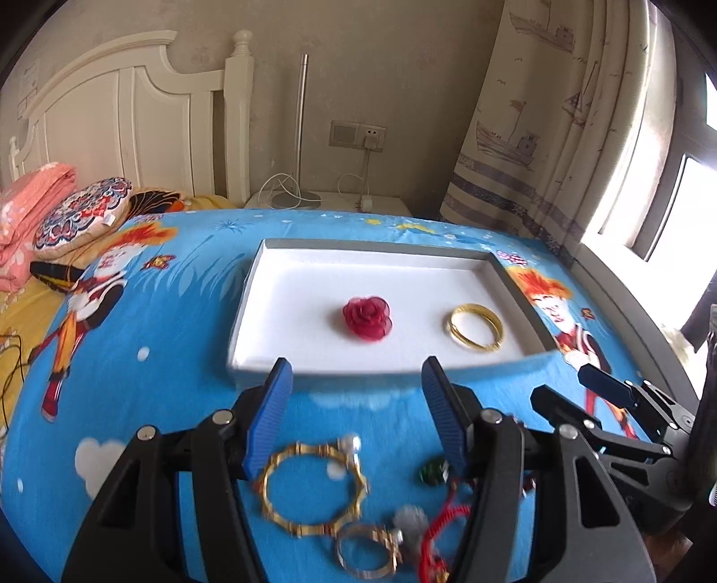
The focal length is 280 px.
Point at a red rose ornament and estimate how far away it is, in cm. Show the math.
Position in the image: (367, 318)
Edge pixels: (363, 297), (371, 342)
Size in the image = sqrt((371 - 363)^2 + (342 - 297)^2) = 46 px
Real size ≈ 4.1 cm
Depth = focal length * real size / size in the image = 280 * 4.1 / 46 = 25.0 cm
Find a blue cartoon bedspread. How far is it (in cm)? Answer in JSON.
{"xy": [134, 358], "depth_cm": 18.7}
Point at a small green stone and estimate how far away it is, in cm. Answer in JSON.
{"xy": [432, 471], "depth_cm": 15.7}
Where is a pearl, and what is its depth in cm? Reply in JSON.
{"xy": [349, 445], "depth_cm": 16.4}
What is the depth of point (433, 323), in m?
0.271
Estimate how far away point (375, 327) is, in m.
0.238
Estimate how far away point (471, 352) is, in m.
0.246
